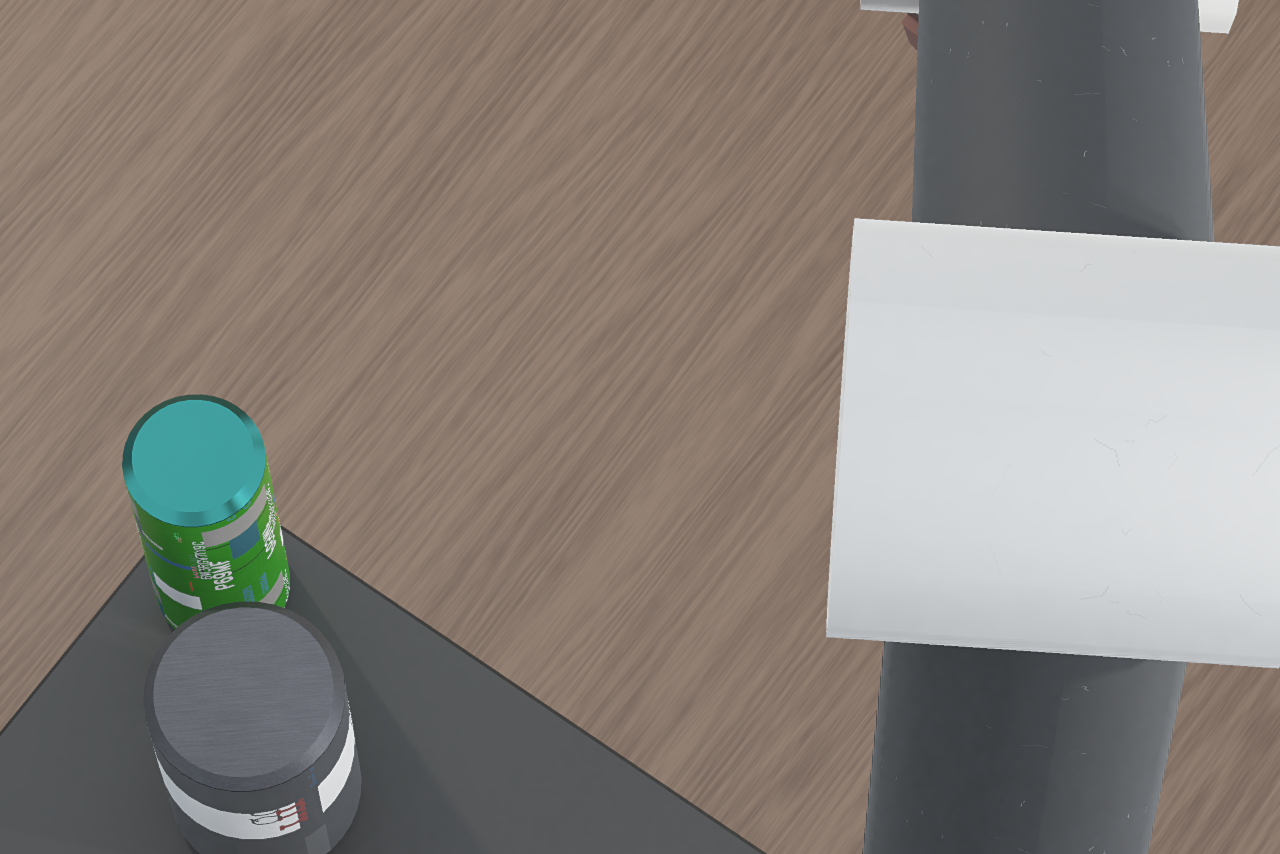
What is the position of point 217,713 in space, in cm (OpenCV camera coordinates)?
(-15.4, 10.5, 172.9)

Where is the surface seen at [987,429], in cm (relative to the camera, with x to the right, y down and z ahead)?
(8.7, 0.1, 118.5)

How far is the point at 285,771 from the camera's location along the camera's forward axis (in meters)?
1.721

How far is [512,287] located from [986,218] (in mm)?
1401

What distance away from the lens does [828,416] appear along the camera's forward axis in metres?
2.624

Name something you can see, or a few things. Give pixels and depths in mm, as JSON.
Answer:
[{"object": "can", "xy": [204, 507], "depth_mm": 1735}]

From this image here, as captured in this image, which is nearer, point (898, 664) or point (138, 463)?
point (898, 664)

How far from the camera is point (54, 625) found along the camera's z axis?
2.577 meters

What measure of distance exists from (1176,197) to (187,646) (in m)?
0.570

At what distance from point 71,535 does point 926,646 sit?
137.7 cm

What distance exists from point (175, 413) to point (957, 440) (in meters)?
0.617

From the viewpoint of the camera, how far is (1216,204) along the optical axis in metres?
2.674

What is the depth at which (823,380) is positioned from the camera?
2633 millimetres

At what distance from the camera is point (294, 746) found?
172.4 centimetres

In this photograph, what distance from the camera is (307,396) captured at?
2.630 meters

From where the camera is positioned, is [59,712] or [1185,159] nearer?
[1185,159]

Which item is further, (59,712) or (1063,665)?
(59,712)

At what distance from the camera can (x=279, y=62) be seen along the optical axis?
2712 mm
